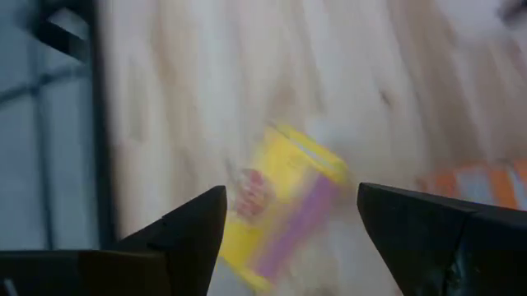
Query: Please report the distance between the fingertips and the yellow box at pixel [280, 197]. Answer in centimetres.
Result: 0.8 centimetres
